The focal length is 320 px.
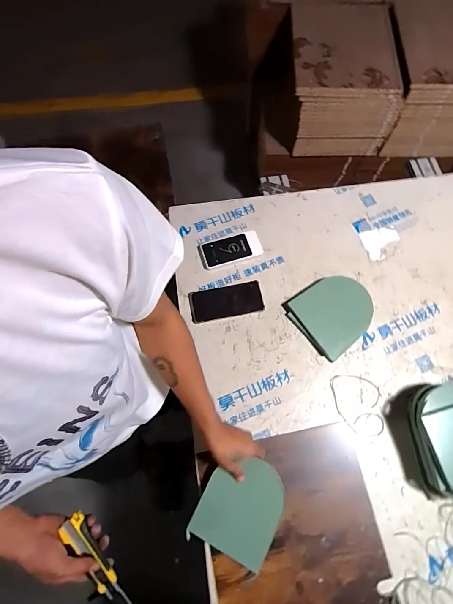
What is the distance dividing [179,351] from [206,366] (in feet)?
0.727

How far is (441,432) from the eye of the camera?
0.597 metres

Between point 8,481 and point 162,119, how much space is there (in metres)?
1.986

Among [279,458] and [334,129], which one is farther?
[334,129]

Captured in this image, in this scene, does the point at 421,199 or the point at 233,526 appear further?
the point at 421,199

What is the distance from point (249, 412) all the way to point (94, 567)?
1.162 feet

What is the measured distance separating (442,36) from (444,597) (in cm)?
164.5

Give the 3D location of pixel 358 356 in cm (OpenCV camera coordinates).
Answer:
(29.6, 12.3, 71.0)

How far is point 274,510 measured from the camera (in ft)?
1.862

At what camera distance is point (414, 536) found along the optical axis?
0.598 meters

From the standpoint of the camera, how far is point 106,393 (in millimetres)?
311

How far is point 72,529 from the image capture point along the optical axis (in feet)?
1.625

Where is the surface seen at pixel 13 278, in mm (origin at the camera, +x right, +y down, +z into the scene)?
(-132, -15, 196)

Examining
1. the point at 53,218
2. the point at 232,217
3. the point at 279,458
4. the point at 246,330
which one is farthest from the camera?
the point at 232,217

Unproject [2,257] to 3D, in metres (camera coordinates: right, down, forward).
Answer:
(-0.134, -0.027, 0.188)

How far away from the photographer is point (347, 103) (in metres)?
1.053

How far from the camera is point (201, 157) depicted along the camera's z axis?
5.731 feet

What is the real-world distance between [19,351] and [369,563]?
2.327 ft

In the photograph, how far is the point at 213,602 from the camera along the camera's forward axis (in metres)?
0.561

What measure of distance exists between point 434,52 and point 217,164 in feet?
3.264

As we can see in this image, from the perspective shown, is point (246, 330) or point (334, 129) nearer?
point (246, 330)

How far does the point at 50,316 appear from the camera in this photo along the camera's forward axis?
216 millimetres

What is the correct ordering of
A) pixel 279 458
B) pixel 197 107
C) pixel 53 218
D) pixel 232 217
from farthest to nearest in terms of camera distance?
1. pixel 197 107
2. pixel 232 217
3. pixel 279 458
4. pixel 53 218
